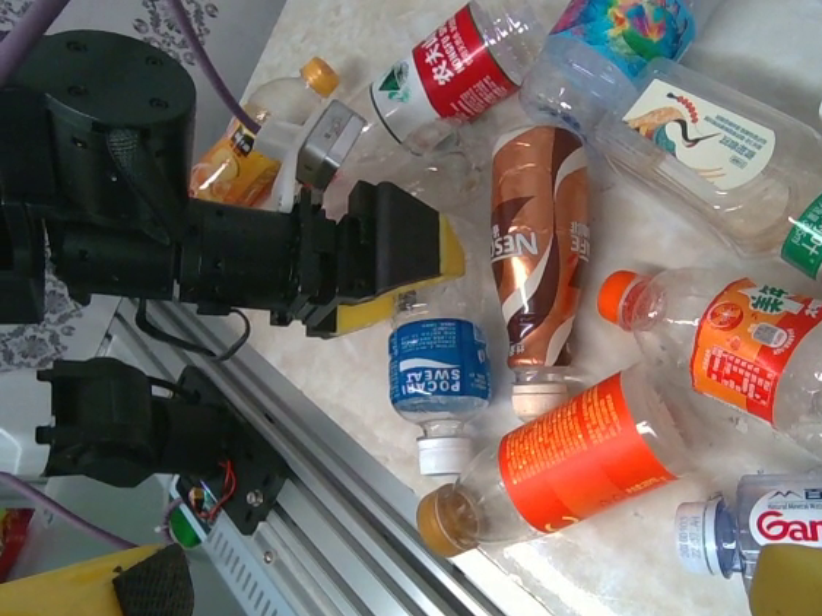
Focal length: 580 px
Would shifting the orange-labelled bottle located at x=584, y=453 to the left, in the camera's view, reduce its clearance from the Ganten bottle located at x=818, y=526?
no
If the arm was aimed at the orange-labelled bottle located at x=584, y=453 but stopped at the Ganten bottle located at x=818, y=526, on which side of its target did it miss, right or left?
right
